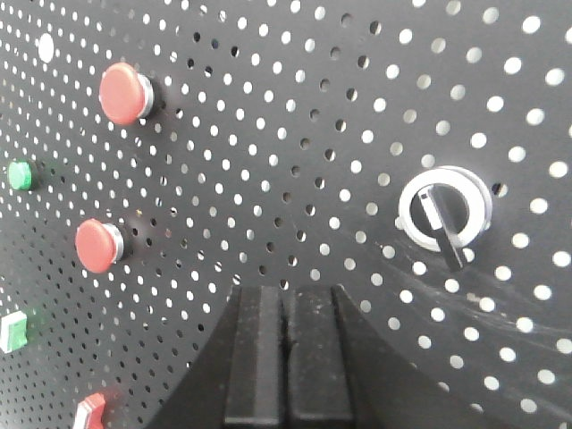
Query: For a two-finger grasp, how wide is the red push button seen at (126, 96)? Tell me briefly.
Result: 3.6 centimeters or so.
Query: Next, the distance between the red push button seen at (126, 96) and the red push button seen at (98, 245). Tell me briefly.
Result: My estimate is 11.1 centimeters.
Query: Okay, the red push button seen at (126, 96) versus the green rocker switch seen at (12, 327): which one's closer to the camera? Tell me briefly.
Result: The closer one is the red push button.
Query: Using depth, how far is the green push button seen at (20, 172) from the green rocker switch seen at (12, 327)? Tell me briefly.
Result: Roughly 15.5 centimeters in a straight line.
